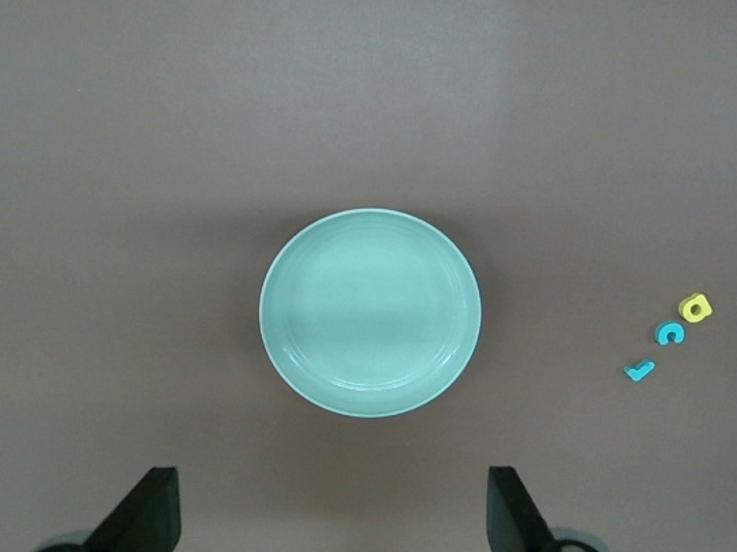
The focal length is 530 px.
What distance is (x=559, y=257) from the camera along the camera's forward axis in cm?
48.3

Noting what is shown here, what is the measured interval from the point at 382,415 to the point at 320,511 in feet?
0.49

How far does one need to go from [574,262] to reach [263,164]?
0.29 meters

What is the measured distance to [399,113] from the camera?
44.8 centimetres

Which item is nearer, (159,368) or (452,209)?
(452,209)

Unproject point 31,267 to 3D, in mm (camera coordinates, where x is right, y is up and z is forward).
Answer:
(-309, 7, 479)

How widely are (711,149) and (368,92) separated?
1.001 ft

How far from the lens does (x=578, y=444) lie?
536 mm

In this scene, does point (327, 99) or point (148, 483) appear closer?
point (148, 483)

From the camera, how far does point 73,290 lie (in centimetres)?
48.5

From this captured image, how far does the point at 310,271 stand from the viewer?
48.1 cm

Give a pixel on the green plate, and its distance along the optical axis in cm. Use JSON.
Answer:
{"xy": [369, 312], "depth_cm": 49.3}

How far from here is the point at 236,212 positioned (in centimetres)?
46.8

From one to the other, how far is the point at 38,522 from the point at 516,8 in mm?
685

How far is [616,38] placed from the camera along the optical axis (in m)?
0.43

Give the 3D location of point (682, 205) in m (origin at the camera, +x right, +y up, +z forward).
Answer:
(0.283, 0.064, 0.472)

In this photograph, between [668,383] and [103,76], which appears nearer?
[103,76]

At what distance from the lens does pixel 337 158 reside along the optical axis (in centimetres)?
45.7
